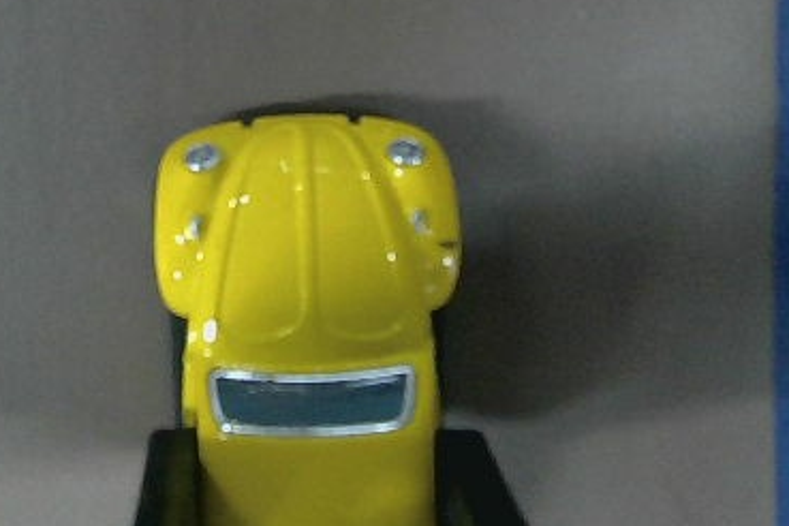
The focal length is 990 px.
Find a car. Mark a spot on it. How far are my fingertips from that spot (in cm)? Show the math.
Where the fingertips would meet: at (325, 481), depth ≈ 16.0 cm
Car: at (308, 238), depth ≈ 15.5 cm
Ahead = object depth − fingertip depth = 15.5 − 16.0 = -0.5 cm
Right of the fingertips ≈ -0.3 cm
Down from the fingertips ≈ -4.0 cm
Distance = √(ahead² + right² + down²) = √((-0.5)² + (-0.3)² + (-4.0)²) = 4.0 cm
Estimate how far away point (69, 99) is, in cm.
17.3
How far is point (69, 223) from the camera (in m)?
0.18
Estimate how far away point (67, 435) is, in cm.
18.2
